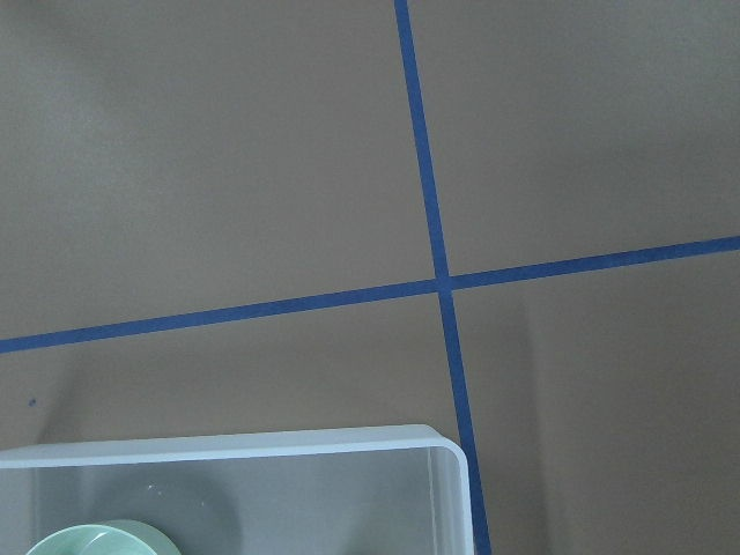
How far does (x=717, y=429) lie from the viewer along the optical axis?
0.366 meters

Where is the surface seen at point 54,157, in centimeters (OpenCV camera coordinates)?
(-24.5, -9.5, 41.6)

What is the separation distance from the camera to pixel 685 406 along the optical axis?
1.211ft

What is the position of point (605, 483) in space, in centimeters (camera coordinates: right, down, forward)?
(16.1, 13.9, 36.8)

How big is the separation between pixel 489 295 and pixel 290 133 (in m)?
0.191

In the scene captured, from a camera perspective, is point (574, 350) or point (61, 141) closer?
point (574, 350)

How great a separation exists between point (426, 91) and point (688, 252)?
0.725 feet

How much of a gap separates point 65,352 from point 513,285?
1.097 ft

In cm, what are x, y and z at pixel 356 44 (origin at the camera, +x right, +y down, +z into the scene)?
(-1.1, -18.0, 40.9)

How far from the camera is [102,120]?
0.417m

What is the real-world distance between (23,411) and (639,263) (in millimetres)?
462

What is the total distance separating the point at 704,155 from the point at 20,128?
51.7cm

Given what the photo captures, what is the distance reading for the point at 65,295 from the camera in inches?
15.95

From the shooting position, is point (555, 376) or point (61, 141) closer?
point (555, 376)

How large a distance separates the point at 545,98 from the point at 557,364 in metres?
0.194

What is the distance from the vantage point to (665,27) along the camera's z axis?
0.396m

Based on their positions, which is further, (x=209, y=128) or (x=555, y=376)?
(x=209, y=128)

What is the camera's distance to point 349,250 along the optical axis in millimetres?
395

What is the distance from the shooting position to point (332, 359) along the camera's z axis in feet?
1.272

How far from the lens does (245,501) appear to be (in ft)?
1.253

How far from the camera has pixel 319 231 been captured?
39.7 centimetres
